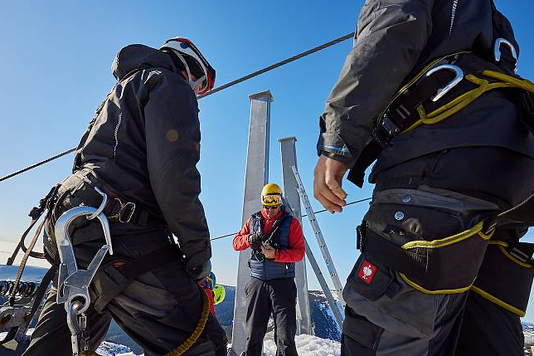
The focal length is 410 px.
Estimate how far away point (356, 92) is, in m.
0.80
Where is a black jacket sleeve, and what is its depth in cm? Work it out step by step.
Position in the image: (177, 163)
Opposite edges: (164, 71), (192, 265)
Span in the image = √((192 - 164)² + (265 - 71)²) = 196 px
Real span ≈ 53.4 cm
Depth = focal length · real span / span in the image = 410 · 53.4 / 196 = 111.7 cm
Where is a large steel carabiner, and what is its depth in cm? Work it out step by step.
Position in the image: (450, 84)
Opposite edges: (432, 101), (455, 65)
Span in the image = √((455 - 432)² + (101 - 65)²) = 43 px
Real span ≈ 7.9 cm
Depth = focal length · real span / span in the image = 410 · 7.9 / 43 = 75.3 cm
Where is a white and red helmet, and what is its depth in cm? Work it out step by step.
Position in the image: (192, 63)
Opposite edges: (172, 37), (211, 89)
Span in the image = √((211 - 172)² + (89 - 37)²) = 65 px
Real span ≈ 23.1 cm
Depth = focal length · real span / span in the image = 410 · 23.1 / 65 = 145.7 cm
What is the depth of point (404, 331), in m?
0.71
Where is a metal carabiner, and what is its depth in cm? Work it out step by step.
Position in the image: (69, 263)
Opposite edges: (78, 314), (83, 206)
Span in the image = √((83 - 78)² + (314 - 206)²) = 108 px
Real span ≈ 26.7 cm
Depth = focal length · real span / span in the image = 410 · 26.7 / 108 = 101.4 cm
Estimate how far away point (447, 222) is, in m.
0.72
